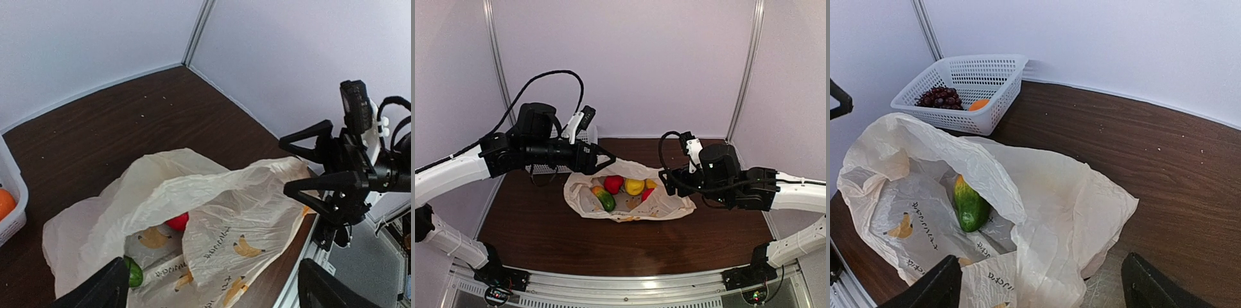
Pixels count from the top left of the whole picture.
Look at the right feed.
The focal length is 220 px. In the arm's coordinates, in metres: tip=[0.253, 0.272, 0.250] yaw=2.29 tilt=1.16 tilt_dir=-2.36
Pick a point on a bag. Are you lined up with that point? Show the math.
Bag: pixel (1068, 193)
Where the gripper would land if lowered straight down: (1064, 299)
Offset right in the picture ≈ 0.015 m
Offset up in the picture ≈ 0.120 m
Picture right, in the arm's axes = (cos(yaw), sin(yaw)) = (cos(2.29), sin(2.29)) = (-0.659, 0.752)
Picture up, in the arm's axes = (-sin(yaw), cos(yaw)) = (-0.752, -0.659)
Move = offset right × picture right + offset up × picture up = 0.015 × (-0.659, 0.752) + 0.120 × (-0.752, -0.659) = (-0.100, -0.068) m
Target = tip + move = (0.253, 0.272) + (-0.100, -0.068) = (0.153, 0.204) m
Length of the move = √((-0.100)² + (-0.068)²) = 0.121 m
Lined up (within 0.02 m)? 0.121 ≥ 0.02, so no
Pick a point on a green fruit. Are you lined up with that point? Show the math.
Green fruit: pixel (969, 206)
Where the gripper would land if lowered straight down: (1064, 299)
Offset right in the picture ≈ -0.144 m
Offset up in the picture ≈ 0.139 m
Picture right, in the arm's axes = (cos(yaw), sin(yaw)) = (cos(2.29), sin(2.29)) = (-0.659, 0.752)
Picture up, in the arm's axes = (-sin(yaw), cos(yaw)) = (-0.752, -0.659)
Move = offset right × picture right + offset up × picture up = -0.144 × (-0.659, 0.752) + 0.139 × (-0.752, -0.659) = (-0.010, -0.200) m
Target = tip + move = (0.253, 0.272) + (-0.010, -0.200) = (0.243, 0.072) m
Length of the move = √((-0.010)² + (-0.200)²) = 0.200 m
Lined up (within 0.02 m)? 0.200 ≥ 0.02, so no
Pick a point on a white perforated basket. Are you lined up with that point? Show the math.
White perforated basket: pixel (998, 102)
Where the gripper would land if lowered straight down: (1064, 299)
Offset right in the picture ≈ -0.113 m
Offset up in the picture ≈ 0.373 m
Picture right, in the arm's axes = (cos(yaw), sin(yaw)) = (cos(2.29), sin(2.29)) = (-0.659, 0.752)
Picture up, in the arm's axes = (-sin(yaw), cos(yaw)) = (-0.752, -0.659)
Move = offset right × picture right + offset up × picture up = -0.113 × (-0.659, 0.752) + 0.373 × (-0.752, -0.659) = (-0.206, -0.331) m
Target = tip + move = (0.253, 0.272) + (-0.206, -0.331) = (0.047, -0.059) m
Length of the move = √((-0.206)² + (-0.331)²) = 0.390 m
Lined up (within 0.02 m)? 0.390 ≥ 0.02, so no
